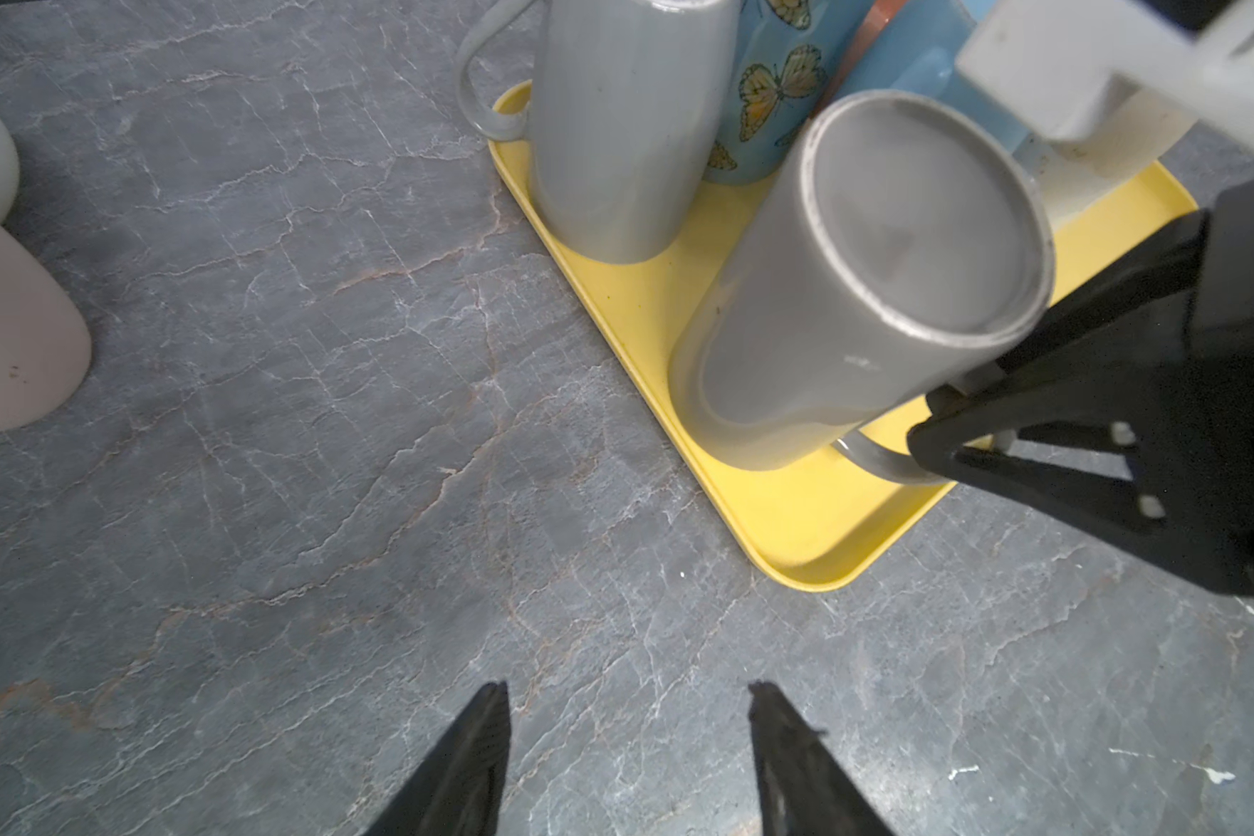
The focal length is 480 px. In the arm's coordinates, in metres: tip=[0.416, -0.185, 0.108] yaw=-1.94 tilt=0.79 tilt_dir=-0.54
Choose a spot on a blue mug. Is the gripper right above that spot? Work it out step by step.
Blue mug: pixel (794, 30)
Where the gripper would land: (580, 653)
Error right in the picture ≈ 0.070 m
Error up in the picture ≈ 0.216 m
Picture right, in the arm's axes = (cos(yaw), sin(yaw)) = (cos(-1.94), sin(-1.94)) = (-0.361, -0.933)
Picture up, in the arm's axes = (-sin(yaw), cos(yaw)) = (0.933, -0.361)
Move = error right * picture right + error up * picture up = 0.070 * (-0.361, -0.933) + 0.216 * (0.933, -0.361) = (0.176, -0.143) m
Goal = tip + move = (0.416, -0.185) + (0.176, -0.143) = (0.592, -0.328) m
Distance to move = sqrt(0.176^2 + (-0.143)^2) = 0.227 m
Lined up (within 0.02 m)? 0.227 >= 0.02, so no
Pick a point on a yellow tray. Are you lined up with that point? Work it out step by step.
Yellow tray: pixel (813, 517)
Where the gripper would land: (580, 653)
Error right in the picture ≈ 0.104 m
Error up in the picture ≈ 0.052 m
Picture right, in the arm's axes = (cos(yaw), sin(yaw)) = (cos(-1.94), sin(-1.94)) = (-0.361, -0.933)
Picture up, in the arm's axes = (-sin(yaw), cos(yaw)) = (0.933, -0.361)
Move = error right * picture right + error up * picture up = 0.104 * (-0.361, -0.933) + 0.052 * (0.933, -0.361) = (0.011, -0.116) m
Goal = tip + move = (0.416, -0.185) + (0.011, -0.116) = (0.427, -0.301) m
Distance to move = sqrt(0.011^2 + (-0.116)^2) = 0.117 m
Lined up (within 0.02 m)? 0.117 >= 0.02, so no
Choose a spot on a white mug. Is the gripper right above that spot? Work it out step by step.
White mug: pixel (618, 119)
Where the gripper would land: (580, 653)
Error right in the picture ≈ 0.002 m
Error up in the picture ≈ 0.169 m
Picture right, in the arm's axes = (cos(yaw), sin(yaw)) = (cos(-1.94), sin(-1.94)) = (-0.361, -0.933)
Picture up, in the arm's axes = (-sin(yaw), cos(yaw)) = (0.933, -0.361)
Move = error right * picture right + error up * picture up = 0.002 * (-0.361, -0.933) + 0.169 * (0.933, -0.361) = (0.157, -0.063) m
Goal = tip + move = (0.416, -0.185) + (0.157, -0.063) = (0.573, -0.248) m
Distance to move = sqrt(0.157^2 + (-0.063)^2) = 0.169 m
Lined up (within 0.02 m)? 0.169 >= 0.02, so no
